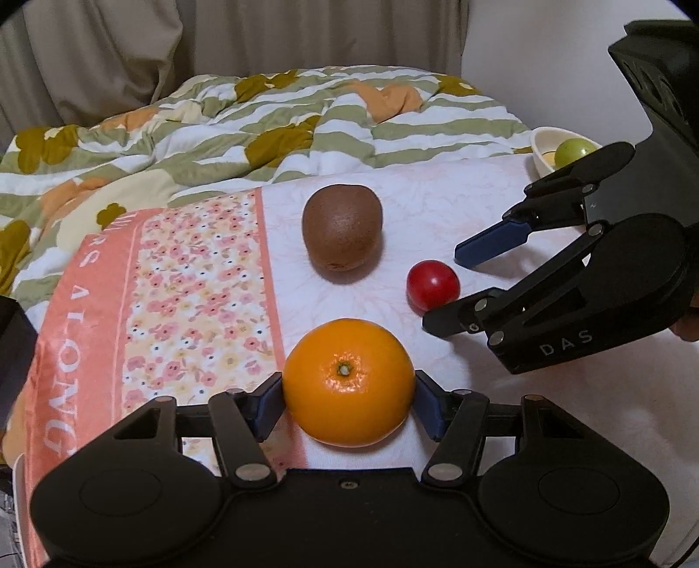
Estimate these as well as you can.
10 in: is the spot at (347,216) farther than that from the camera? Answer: Nope
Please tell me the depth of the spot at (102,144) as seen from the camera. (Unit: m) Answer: About 0.602 m
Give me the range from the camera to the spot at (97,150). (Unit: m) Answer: About 0.591 m
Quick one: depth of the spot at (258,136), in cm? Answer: About 63.4 cm
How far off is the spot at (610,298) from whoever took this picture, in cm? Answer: About 7.9 cm
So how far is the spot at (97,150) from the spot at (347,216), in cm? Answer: About 84.7 cm
